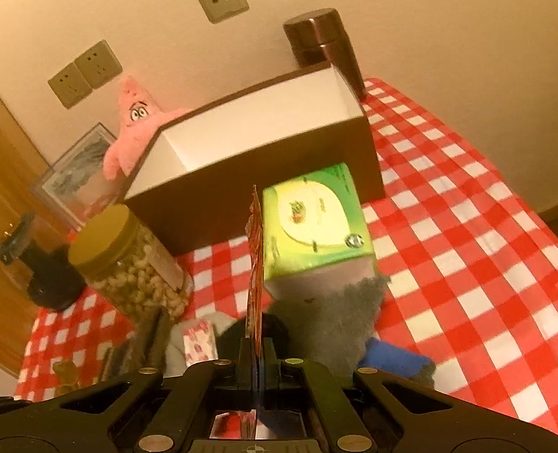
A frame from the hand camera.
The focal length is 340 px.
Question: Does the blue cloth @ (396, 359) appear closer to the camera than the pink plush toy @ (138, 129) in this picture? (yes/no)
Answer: yes

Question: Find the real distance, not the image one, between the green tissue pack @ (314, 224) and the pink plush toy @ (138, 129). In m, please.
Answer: approximately 0.475 m

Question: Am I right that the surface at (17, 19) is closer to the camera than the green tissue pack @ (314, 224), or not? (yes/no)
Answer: no

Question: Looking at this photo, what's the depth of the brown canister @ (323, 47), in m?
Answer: approximately 0.555 m

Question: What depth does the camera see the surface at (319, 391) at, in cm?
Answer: approximately 8.2 cm

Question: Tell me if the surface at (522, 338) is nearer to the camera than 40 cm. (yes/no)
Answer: yes

